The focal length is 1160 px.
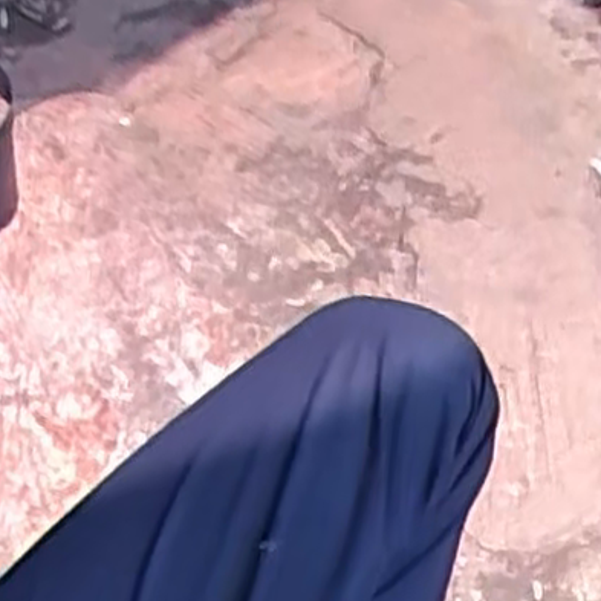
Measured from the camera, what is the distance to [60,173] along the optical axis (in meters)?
1.237

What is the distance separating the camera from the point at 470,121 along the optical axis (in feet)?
4.246

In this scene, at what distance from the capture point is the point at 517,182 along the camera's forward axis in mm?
1232

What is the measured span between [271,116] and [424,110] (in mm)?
179

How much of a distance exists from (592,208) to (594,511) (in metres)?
0.381

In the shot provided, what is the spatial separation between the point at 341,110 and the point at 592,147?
0.281 metres

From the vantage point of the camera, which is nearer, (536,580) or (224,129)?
(536,580)

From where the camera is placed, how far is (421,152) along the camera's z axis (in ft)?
3.990

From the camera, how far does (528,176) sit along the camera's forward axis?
1242mm

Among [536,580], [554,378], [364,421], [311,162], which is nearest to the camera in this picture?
[364,421]

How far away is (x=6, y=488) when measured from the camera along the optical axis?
97.2 cm

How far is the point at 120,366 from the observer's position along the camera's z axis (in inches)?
41.47

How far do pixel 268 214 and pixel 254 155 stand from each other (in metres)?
0.102

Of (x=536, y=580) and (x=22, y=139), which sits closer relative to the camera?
(x=536, y=580)

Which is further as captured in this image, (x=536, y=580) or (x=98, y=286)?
(x=98, y=286)

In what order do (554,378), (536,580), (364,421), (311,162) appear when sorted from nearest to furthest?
(364,421) → (536,580) → (554,378) → (311,162)

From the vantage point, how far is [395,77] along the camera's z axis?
52.36 inches

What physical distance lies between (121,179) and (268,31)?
0.272 meters

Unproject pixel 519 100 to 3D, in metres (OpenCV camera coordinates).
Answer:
(0.243, -0.221, 1.285)

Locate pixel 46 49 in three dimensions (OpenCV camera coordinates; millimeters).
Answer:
(-281, -278, 1356)

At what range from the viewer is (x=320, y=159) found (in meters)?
1.225

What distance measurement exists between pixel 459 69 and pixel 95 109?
39.7 cm

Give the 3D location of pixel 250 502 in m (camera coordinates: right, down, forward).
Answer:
(-0.023, 0.094, 0.539)
